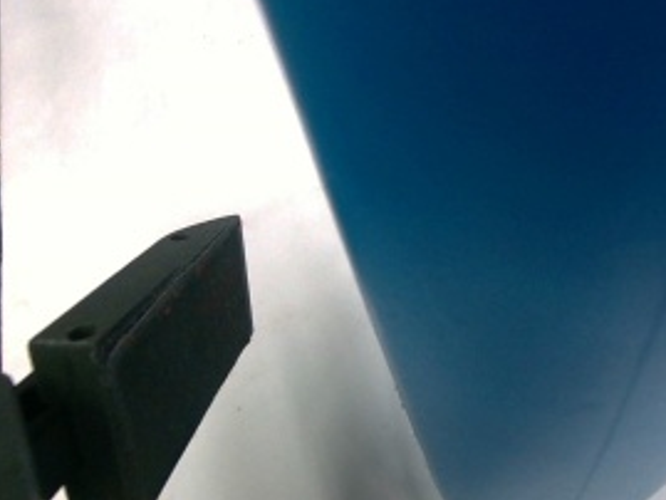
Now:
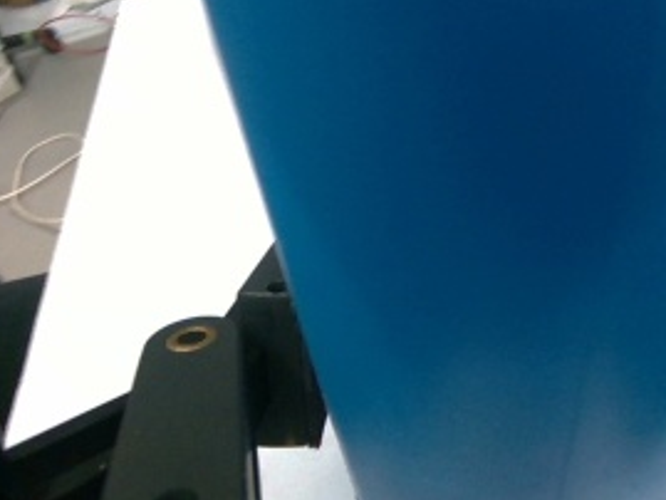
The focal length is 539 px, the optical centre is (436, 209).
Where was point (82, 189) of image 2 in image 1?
[15, 52]
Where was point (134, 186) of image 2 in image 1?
[79, 44]
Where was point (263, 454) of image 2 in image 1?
[300, 293]
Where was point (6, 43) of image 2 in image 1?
out of view
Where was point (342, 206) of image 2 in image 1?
out of view
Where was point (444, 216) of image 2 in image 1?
out of view
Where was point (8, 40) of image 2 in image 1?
out of view
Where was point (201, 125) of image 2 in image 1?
out of view
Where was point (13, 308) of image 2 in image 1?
out of view
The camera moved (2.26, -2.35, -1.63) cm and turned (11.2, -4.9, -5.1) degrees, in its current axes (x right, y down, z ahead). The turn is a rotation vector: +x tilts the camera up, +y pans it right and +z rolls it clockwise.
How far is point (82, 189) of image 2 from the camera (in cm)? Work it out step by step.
Match in image 1: (15, 52)
Lens distortion: small
With the camera's turn undone = (15, 52) rotated by (-11.2, 4.9, 5.1) degrees = (109, 136)
Disparity in y = 136 - 189 = -53 px
Pixels from centre = 136 - 209 = -73 px
Depth = (focal length · move down - pixels from centre · move ahead) / disparity = (539 · (-2.35) - (-73) · (-1.63)) / (-53) = (-1266.65 - 118.99) / (-53) = -1385.64 / (-53) = 26.1 cm
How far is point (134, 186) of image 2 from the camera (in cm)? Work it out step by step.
Match in image 1: (79, 44)
Lens distortion: small
With the camera's turn undone = (79, 44) rotated by (-11.2, 4.9, 5.1) degrees = (165, 133)
Disparity in y = 133 - 186 = -53 px
Pixels from centre = 133 - 209 = -76 px
Depth = (focal length · move down - pixels from centre · move ahead) / disparity = (539 · (-2.35) - (-76) · (-1.63)) / (-53) = (-1266.65 - 123.88) / (-53) = -1390.53 / (-53) = 26.2 cm
